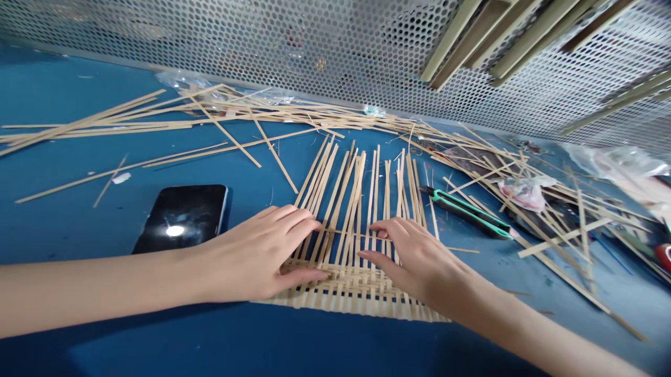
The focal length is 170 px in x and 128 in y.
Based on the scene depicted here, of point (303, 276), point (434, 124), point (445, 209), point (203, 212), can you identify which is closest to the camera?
point (303, 276)

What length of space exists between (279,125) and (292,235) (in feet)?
0.989

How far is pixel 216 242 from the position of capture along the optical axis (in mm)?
145

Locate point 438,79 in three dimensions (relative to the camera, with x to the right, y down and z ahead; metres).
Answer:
(0.211, -0.305, 0.348)

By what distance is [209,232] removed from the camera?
191 millimetres

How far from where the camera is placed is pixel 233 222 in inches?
8.25

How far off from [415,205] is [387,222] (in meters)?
0.097

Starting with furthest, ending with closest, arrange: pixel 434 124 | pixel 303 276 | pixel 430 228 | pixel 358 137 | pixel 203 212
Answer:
1. pixel 434 124
2. pixel 358 137
3. pixel 430 228
4. pixel 203 212
5. pixel 303 276

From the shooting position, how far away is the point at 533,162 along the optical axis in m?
0.432

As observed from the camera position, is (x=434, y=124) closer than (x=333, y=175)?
No

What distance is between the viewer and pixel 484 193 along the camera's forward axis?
323 mm

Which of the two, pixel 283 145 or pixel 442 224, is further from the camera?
pixel 283 145

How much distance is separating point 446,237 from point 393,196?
0.110m

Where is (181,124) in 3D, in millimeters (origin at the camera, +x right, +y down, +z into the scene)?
(-280, -152, 295)

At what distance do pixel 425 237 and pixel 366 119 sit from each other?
0.371 metres

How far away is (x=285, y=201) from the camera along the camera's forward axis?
0.778ft

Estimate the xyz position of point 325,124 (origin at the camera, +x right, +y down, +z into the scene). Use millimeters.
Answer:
(-27, -185, 360)

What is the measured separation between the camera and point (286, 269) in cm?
18.0

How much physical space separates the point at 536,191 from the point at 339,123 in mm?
435

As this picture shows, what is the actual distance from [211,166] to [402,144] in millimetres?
367

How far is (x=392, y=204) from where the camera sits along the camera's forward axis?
0.266 meters

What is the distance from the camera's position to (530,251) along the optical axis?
0.254 metres

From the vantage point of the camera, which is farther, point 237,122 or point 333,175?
point 237,122
